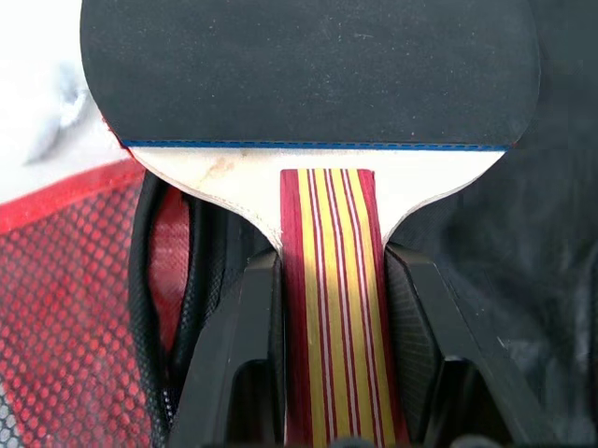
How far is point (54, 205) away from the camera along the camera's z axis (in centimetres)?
14.6

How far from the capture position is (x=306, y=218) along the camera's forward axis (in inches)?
3.52

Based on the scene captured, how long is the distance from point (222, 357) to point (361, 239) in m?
0.04

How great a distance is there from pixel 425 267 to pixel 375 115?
52 mm

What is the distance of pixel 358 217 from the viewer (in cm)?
8.9

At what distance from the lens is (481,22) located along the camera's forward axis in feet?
0.38

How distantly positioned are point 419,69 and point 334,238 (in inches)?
2.52

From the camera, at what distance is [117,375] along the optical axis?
0.424 feet

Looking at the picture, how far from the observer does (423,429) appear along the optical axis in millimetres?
67

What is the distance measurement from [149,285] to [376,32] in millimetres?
114

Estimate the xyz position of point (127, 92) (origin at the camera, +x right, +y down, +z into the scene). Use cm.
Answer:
(-4.7, -3.7, 10.4)

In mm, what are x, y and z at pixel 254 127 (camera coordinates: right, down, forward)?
(-11, -27, 104)

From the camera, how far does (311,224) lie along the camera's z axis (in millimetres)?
88

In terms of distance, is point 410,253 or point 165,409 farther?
point 165,409

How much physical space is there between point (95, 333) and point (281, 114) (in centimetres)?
10.6

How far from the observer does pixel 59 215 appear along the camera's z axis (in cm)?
14.6

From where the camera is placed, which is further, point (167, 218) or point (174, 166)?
point (167, 218)

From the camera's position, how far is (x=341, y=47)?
111 millimetres

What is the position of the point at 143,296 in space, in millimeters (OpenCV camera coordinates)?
(-53, 25, 129)

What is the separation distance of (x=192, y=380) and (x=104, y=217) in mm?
105

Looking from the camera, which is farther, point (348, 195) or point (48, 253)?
point (48, 253)
